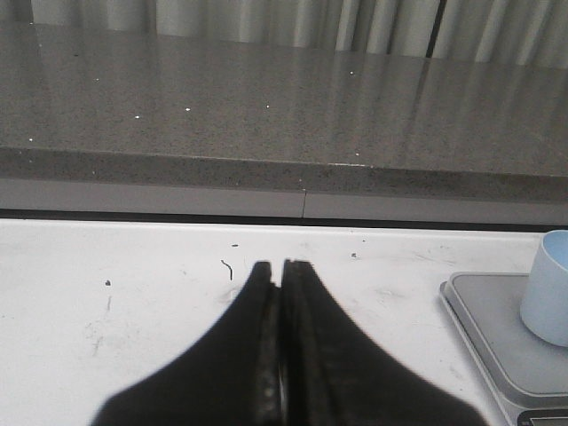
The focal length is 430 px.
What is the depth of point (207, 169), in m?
0.520
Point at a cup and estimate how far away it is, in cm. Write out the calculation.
Pixel: (545, 299)
Endpoints: (544, 236), (544, 339)
Apparent size = 339 - 236 = 103 px
Actual size ≈ 9.2 cm
Distance from the camera = focal length × actual size / apparent size = 430 × 9.2 / 103 = 38.4 cm
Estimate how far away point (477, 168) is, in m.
0.558
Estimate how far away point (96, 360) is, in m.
0.376
